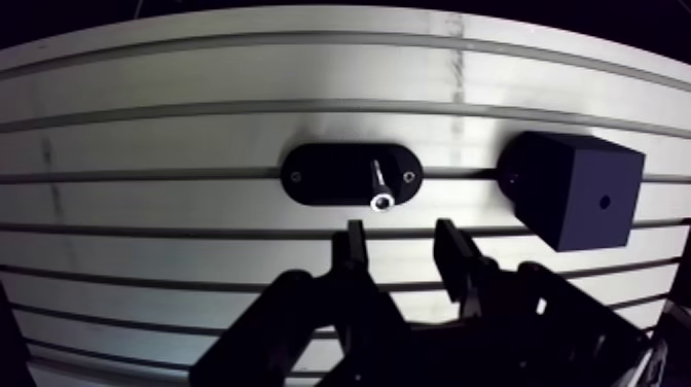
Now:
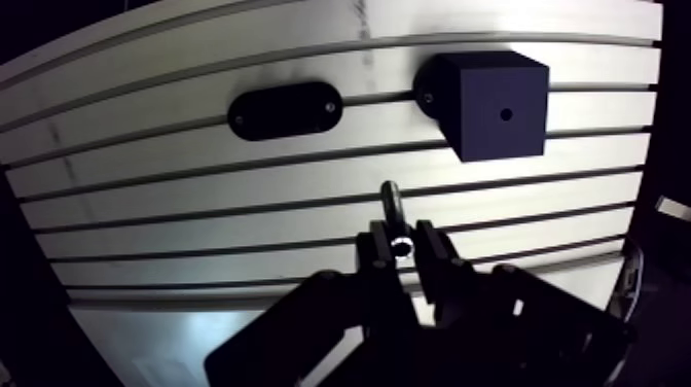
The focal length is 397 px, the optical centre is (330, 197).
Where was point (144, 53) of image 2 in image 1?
[187, 70]
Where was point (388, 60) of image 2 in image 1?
[476, 130]
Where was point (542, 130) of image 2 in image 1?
[629, 220]
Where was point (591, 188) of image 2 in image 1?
[636, 282]
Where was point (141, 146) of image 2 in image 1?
[157, 189]
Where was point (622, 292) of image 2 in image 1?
[645, 384]
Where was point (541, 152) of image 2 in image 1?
[625, 243]
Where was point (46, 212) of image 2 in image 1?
[18, 247]
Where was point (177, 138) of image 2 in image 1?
[207, 187]
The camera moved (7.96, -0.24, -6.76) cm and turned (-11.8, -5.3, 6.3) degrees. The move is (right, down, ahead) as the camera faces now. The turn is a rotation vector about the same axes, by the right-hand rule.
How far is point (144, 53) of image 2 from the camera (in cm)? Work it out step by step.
Same point in image 1: (187, 70)
Lens distortion: too large to triangulate
Depth ≈ 32.2 cm
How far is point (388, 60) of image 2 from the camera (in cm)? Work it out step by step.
Same point in image 1: (476, 130)
Lens distortion: too large to triangulate
Depth ≈ 32.6 cm
